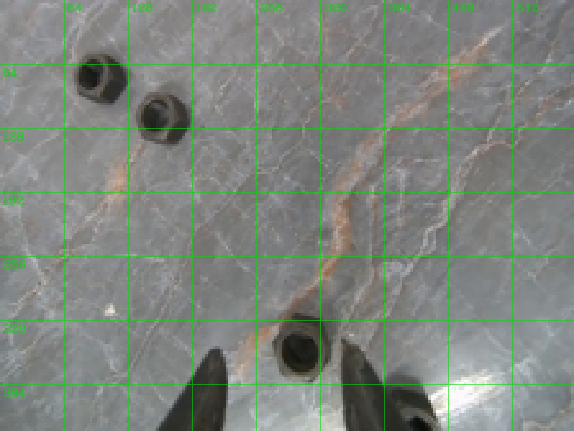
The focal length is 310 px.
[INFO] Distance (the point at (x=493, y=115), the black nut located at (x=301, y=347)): 4.6 inches
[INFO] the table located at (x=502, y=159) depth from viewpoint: 4.9 inches
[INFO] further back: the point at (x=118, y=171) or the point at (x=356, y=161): the point at (x=118, y=171)
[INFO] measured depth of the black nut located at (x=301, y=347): 5.3 inches
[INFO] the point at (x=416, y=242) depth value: 5.1 inches
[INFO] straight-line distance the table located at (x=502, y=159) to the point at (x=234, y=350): 5.3 inches
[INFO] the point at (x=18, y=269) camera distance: 6.7 inches
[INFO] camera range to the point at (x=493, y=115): 4.9 inches
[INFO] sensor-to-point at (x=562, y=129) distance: 4.7 inches
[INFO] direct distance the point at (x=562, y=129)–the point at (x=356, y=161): 3.0 inches
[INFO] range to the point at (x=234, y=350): 5.8 inches
